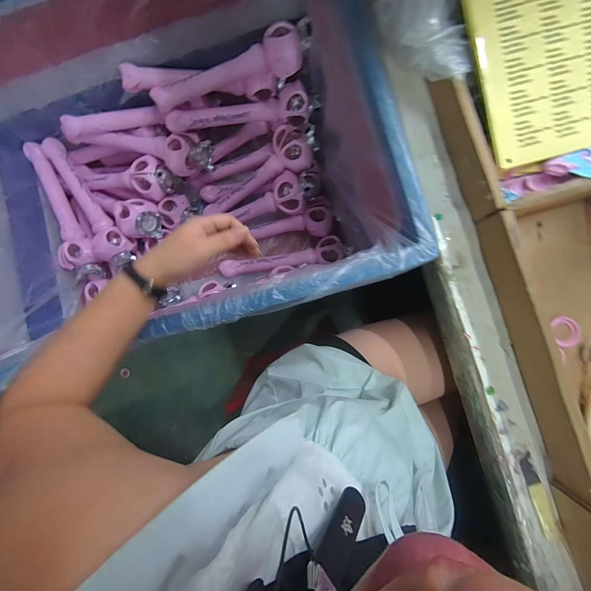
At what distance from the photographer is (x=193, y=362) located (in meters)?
1.07

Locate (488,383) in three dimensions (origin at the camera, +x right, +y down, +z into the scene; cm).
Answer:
(25.4, 11.5, 35.5)

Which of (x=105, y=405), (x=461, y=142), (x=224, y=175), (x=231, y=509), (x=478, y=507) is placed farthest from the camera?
(x=105, y=405)

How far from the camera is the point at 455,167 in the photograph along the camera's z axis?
0.37 meters

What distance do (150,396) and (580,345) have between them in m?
1.17

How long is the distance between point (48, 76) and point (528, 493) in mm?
1111

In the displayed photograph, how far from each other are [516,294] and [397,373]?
0.20 m

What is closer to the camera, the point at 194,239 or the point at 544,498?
the point at 194,239

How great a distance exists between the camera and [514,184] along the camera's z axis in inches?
13.60

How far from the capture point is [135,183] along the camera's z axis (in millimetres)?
680

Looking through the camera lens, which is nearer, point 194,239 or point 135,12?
point 194,239

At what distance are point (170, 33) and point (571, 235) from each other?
774mm

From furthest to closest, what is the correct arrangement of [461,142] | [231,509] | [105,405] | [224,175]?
[105,405] → [224,175] → [461,142] → [231,509]

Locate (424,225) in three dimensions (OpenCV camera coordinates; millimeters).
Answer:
(168, -91, 351)

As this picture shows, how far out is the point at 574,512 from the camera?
1.087 feet

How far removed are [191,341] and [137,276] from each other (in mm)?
853

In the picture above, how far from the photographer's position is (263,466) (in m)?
0.14

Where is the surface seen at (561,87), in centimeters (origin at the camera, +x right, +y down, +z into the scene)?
(31.4, -24.5, 31.8)

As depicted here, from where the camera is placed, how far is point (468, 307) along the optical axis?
36.4cm

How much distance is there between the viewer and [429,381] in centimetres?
44.6

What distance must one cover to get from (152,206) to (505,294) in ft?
2.51

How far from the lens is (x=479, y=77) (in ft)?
1.04

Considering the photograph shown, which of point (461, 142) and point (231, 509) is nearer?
point (231, 509)
